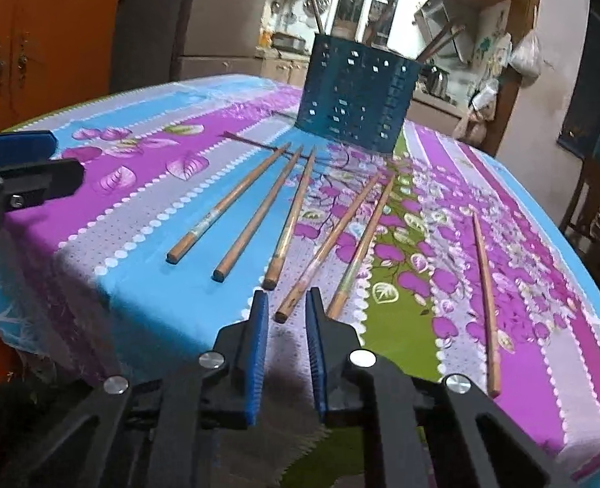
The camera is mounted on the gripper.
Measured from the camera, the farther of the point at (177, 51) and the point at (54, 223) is the point at (177, 51).
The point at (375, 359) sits 81 mm from the camera.
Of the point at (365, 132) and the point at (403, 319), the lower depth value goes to the point at (403, 319).
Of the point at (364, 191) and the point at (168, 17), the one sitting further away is the point at (168, 17).
